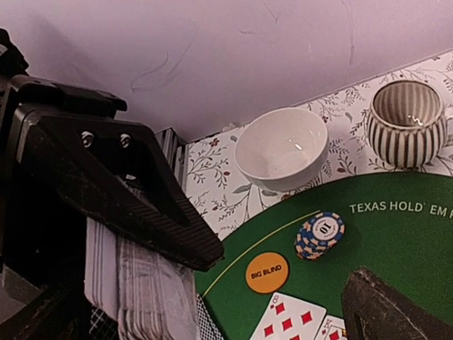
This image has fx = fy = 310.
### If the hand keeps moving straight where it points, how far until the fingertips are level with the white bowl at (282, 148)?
29.5 centimeters forward.

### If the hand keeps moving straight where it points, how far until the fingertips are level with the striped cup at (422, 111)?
23.8 centimeters forward.

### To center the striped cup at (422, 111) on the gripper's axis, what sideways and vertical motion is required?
The in-plane displacement from the gripper axis to the striped cup at (422, 111) amounts to 25.8 centimeters right and 2.6 centimeters down.

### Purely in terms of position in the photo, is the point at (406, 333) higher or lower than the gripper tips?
In the photo, the point at (406, 333) appears lower than the gripper tips.

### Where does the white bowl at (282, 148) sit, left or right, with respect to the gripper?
Going by the photo, right.

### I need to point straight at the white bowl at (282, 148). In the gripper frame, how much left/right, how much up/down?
To center the white bowl at (282, 148) on the tool axis, the gripper moves 9.3 centimeters right and 10.4 centimeters down.

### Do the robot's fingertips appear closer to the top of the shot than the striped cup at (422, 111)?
No.

